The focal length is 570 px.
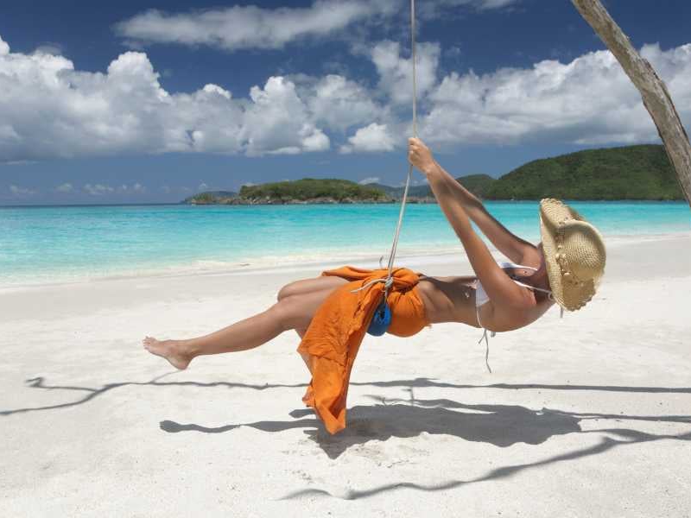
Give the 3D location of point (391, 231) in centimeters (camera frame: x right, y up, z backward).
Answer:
(208, 122, -2572)

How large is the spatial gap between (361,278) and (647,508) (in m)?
1.52

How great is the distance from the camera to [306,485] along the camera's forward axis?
2.30 m

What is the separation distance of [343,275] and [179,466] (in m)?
1.16

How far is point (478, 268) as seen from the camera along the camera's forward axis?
8.21 ft

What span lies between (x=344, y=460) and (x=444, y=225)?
86.6 feet

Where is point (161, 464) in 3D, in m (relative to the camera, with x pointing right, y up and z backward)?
(-0.81, -0.90, -2.51)

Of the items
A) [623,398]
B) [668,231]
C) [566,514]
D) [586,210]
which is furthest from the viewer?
[586,210]

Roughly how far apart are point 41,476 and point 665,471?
263 cm

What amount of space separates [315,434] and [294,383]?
951 mm

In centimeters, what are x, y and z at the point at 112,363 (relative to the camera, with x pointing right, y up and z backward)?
(-174, -78, -427)

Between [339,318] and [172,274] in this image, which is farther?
[172,274]

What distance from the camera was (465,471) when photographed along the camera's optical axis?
2.44 m

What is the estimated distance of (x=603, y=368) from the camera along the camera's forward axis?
4047 millimetres

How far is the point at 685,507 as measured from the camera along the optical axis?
210 cm

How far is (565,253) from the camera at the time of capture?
2600 millimetres

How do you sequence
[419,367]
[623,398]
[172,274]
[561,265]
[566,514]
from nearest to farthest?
[566,514], [561,265], [623,398], [419,367], [172,274]

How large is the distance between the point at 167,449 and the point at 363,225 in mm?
27971

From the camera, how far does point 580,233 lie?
261cm

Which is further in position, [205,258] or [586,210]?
[586,210]

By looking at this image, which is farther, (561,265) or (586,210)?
(586,210)

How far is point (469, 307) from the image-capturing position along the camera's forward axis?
2752mm

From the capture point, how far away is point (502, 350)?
4520 millimetres
